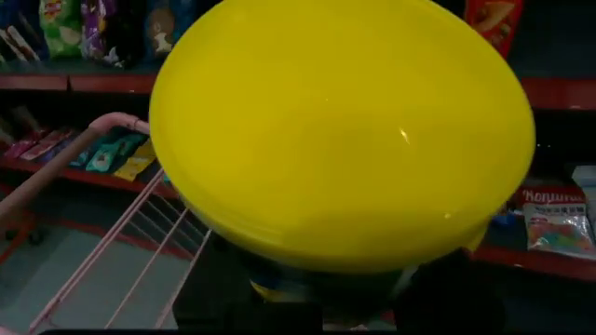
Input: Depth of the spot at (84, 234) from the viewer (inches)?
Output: about 64.9 inches
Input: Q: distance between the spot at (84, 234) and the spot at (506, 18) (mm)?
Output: about 1994 millimetres
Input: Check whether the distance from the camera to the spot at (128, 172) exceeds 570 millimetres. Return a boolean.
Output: true
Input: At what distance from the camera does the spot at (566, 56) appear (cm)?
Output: about 45.4 centimetres
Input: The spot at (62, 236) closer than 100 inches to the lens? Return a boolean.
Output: true
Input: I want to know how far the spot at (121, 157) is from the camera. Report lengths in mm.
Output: about 1169 millimetres
